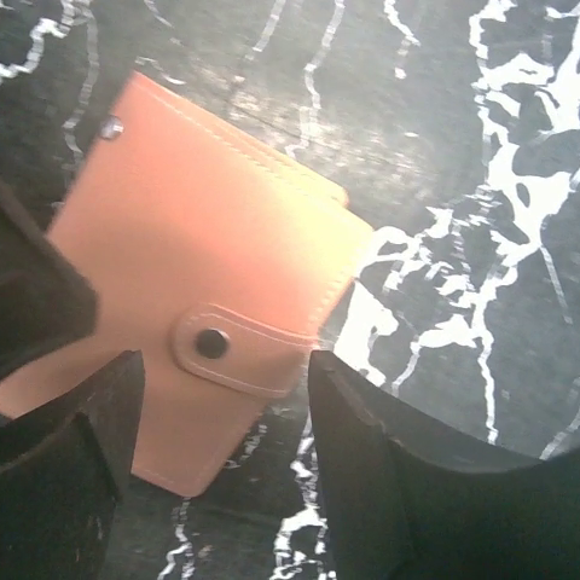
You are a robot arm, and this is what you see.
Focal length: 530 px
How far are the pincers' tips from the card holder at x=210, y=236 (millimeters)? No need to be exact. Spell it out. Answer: Thirty-six millimetres.
